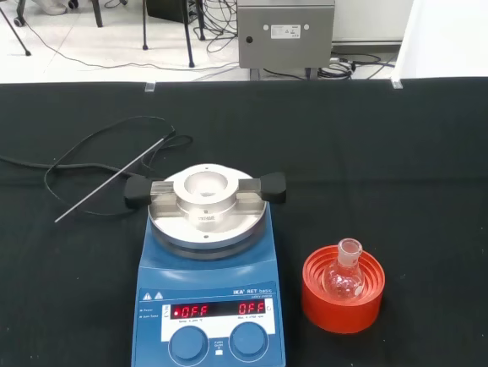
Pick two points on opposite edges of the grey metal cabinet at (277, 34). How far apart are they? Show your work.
Physical size ≈ 42.3 cm
Edges: (239, 34), (332, 34)
Size in the image = 332 − 239 = 93 px
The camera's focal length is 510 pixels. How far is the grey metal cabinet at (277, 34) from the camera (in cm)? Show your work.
Distance from the camera = focal length × physical size ÷ size in the image = 510 × 42.3 ÷ 93 = 232.0 cm
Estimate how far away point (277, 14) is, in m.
2.30
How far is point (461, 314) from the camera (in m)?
0.61
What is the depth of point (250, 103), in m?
0.99
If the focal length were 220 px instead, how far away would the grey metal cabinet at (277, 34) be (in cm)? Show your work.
Distance from the camera = focal length × physical size ÷ size in the image = 220 × 42.3 ÷ 93 = 100.1 cm
